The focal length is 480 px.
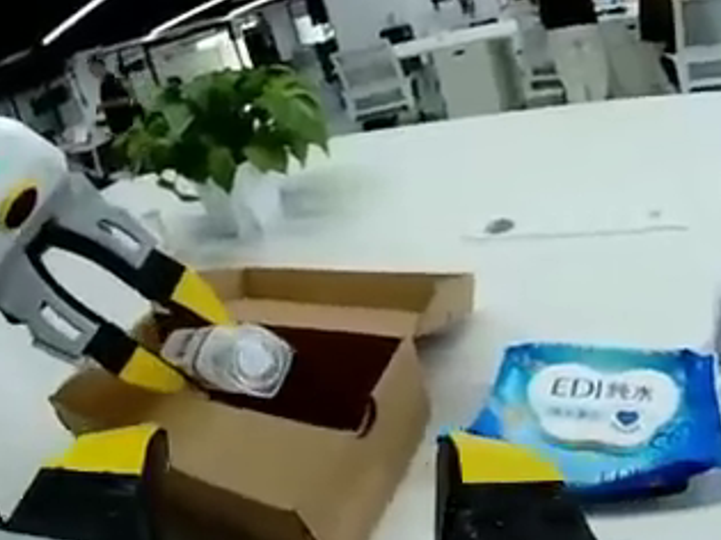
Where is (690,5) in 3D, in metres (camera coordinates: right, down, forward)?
(1.752, -1.248, 1.784)

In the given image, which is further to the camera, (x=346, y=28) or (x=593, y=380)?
(x=346, y=28)

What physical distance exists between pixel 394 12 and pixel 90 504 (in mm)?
5835

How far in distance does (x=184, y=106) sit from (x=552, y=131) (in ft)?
2.286

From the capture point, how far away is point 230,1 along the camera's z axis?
511.1 cm

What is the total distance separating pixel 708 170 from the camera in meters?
0.567

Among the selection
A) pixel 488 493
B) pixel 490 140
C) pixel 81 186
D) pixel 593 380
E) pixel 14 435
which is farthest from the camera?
pixel 490 140

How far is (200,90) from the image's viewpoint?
68.8 cm

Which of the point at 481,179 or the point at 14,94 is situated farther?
the point at 14,94

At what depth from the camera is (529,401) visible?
31.9 centimetres

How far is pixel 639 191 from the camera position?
1.935ft

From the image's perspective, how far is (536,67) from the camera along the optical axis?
9.344ft

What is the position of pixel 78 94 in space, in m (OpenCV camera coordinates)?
(-3.459, -2.109, 4.965)

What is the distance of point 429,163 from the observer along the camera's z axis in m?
0.928

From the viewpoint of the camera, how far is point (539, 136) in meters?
0.892

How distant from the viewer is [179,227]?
1.009 meters

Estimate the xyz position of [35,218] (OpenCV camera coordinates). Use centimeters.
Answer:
(-15.7, -2.1, 19.7)

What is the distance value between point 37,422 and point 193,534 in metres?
0.309

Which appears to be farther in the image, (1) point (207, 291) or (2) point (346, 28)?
(2) point (346, 28)

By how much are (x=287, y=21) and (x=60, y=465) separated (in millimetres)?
6154

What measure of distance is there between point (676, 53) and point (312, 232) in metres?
2.382

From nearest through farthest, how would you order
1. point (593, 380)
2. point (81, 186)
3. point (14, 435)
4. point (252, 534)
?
point (81, 186), point (252, 534), point (593, 380), point (14, 435)

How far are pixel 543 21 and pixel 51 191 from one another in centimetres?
296.5
